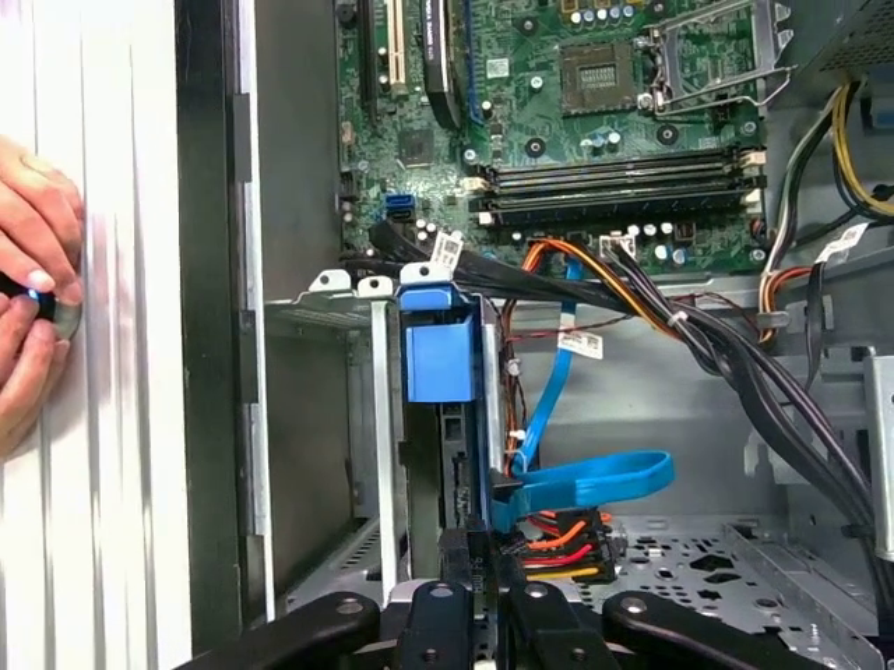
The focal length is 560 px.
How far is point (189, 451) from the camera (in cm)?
18.5
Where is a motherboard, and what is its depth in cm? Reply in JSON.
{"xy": [507, 124], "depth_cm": 33.1}
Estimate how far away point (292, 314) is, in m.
0.238
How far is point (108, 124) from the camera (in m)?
0.397
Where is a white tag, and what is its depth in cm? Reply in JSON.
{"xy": [581, 342], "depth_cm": 27.8}
